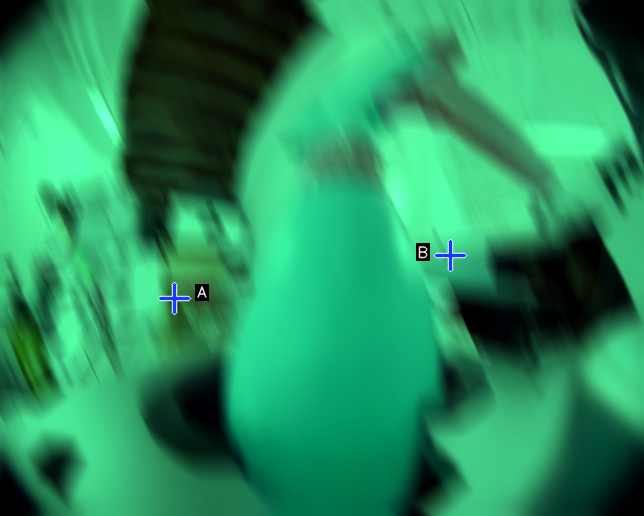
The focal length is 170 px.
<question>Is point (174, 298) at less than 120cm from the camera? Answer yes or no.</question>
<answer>yes</answer>
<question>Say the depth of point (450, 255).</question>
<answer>8.4cm</answer>
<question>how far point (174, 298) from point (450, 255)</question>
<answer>106.5cm</answer>
